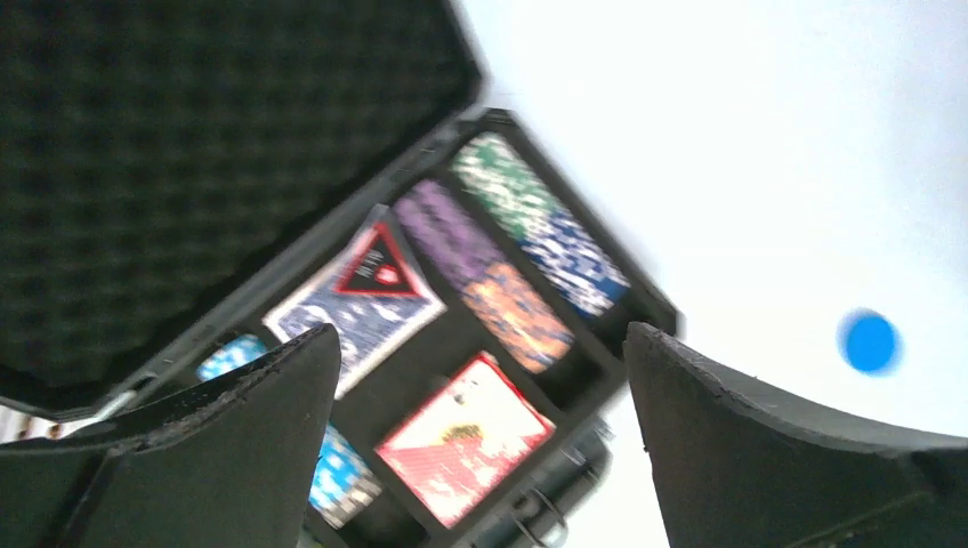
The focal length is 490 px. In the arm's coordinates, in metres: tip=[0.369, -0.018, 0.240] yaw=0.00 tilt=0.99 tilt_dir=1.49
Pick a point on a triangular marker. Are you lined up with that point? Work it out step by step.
Triangular marker: pixel (378, 274)
Going straight down, the gripper lands at: (451, 330)
Gap right in the image ≈ -0.047 m
Gap up in the image ≈ 0.036 m
Image right, in the arm's axes = (cos(yaw), sin(yaw)) = (cos(0.00), sin(0.00)) = (1.000, 0.000)
Image up, in the arm's axes = (-sin(yaw), cos(yaw)) = (0.000, 1.000)
Move = gap right * image right + gap up * image up = -0.047 * (1.000, 0.000) + 0.036 * (0.000, 1.000) = (-0.047, 0.036) m
Goal = tip + move = (0.369, -0.018) + (-0.047, 0.036) = (0.322, 0.018) m
Length of the move = sqrt((-0.047)^2 + 0.036^2) = 0.059 m
Lined up (within 0.02 m)? 0.059 >= 0.02, so no
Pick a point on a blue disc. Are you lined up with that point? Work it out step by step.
Blue disc: pixel (869, 345)
Going straight down, the gripper lands at: (451, 330)
Gap right in the image ≈ 0.358 m
Gap up in the image ≈ -0.014 m
Image right, in the arm's axes = (cos(yaw), sin(yaw)) = (cos(0.00), sin(0.00)) = (1.000, 0.000)
Image up, in the arm's axes = (-sin(yaw), cos(yaw)) = (0.000, 1.000)
Move = gap right * image right + gap up * image up = 0.358 * (1.000, 0.000) + (-0.014) * (0.000, 1.000) = (0.358, -0.014) m
Goal = tip + move = (0.369, -0.018) + (0.358, -0.014) = (0.727, -0.032) m
Length of the move = sqrt(0.358^2 + (-0.014)^2) = 0.358 m
Lined up (within 0.02 m)? 0.358 >= 0.02, so no
